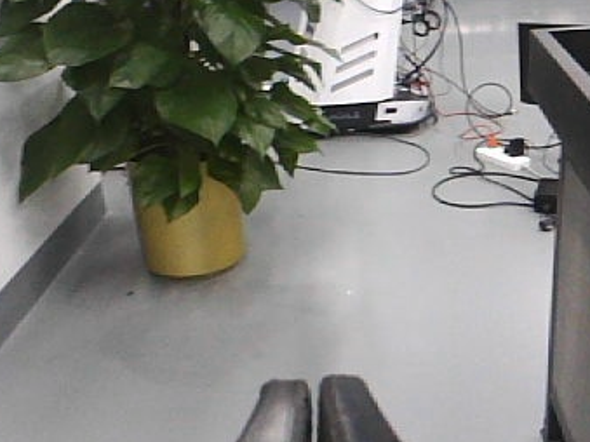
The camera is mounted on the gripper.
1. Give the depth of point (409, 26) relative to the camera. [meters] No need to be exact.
3.7 m.
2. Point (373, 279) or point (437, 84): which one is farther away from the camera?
Point (437, 84).
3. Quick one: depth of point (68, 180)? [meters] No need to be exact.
2.5 m.
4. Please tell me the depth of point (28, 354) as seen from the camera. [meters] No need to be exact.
2.0 m.
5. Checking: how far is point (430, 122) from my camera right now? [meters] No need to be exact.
3.5 m.
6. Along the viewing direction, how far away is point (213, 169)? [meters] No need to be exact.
2.1 m.
